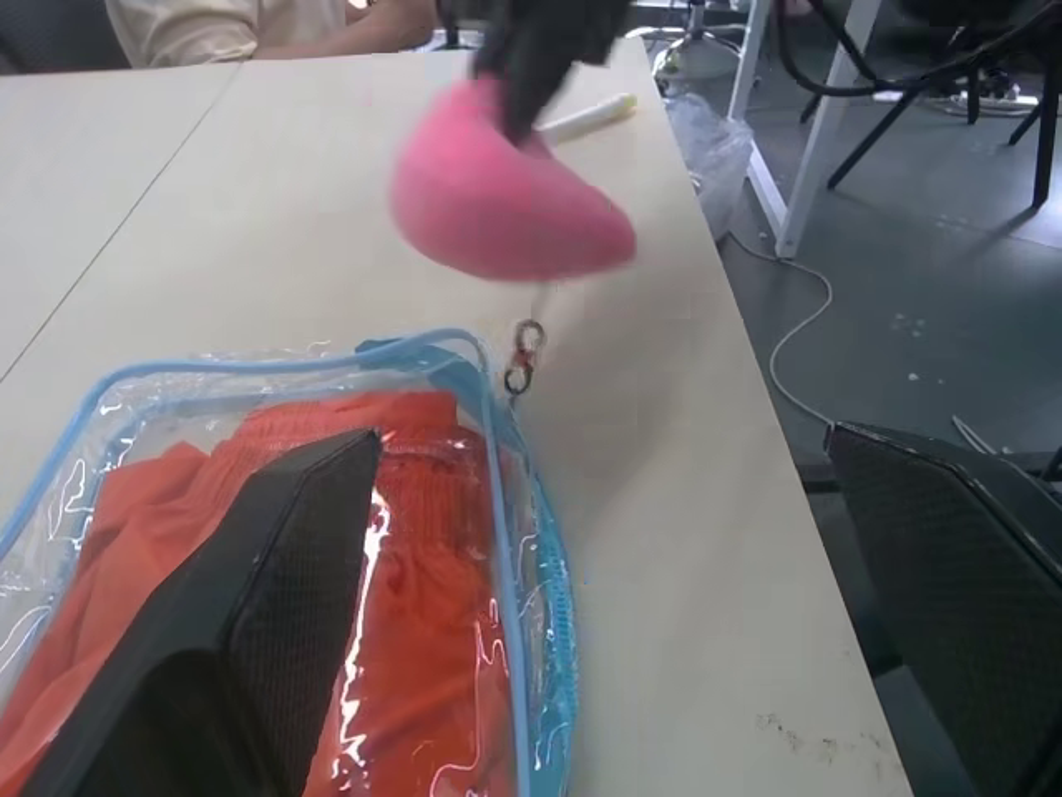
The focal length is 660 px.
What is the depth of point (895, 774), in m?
0.201
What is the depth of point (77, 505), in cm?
26.8
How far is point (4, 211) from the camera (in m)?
0.466
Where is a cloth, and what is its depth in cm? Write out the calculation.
Position in the image: (160, 32)
Endpoints: (116, 34), (327, 34)
Size in the image = 327 - 116 = 211 px
Physical size ≈ 27.8 cm
Depth = focal length * physical size / size in the image = 660 * 27.8 / 211 = 87.0 cm
